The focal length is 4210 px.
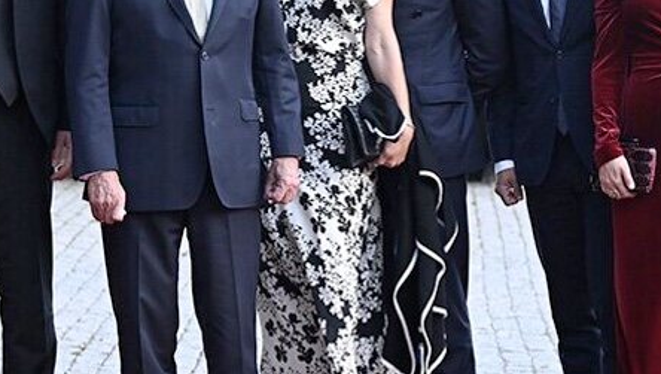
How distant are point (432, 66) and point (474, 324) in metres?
6.64

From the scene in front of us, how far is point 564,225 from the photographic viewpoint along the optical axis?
13.3m

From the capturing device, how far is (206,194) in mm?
12463

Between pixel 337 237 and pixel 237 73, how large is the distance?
0.76 meters

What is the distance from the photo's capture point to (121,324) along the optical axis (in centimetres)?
1254

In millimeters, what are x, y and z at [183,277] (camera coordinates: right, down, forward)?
(-782, 484, 22436)

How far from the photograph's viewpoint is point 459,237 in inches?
528

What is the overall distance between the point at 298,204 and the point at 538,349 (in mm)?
5771

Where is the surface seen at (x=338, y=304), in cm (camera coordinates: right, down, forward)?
(3, 36, 1295)

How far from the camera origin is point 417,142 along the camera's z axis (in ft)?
43.0

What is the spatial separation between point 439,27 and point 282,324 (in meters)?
1.06

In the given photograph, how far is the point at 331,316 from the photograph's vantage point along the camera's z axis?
42.5 ft

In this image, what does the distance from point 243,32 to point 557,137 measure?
48.4 inches

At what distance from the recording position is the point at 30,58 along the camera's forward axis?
1236cm

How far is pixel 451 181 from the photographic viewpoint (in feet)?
43.7

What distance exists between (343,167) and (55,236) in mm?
12561

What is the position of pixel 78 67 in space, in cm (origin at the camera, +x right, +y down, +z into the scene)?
(-73, -34, 1214)

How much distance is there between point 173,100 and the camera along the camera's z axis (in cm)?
1231
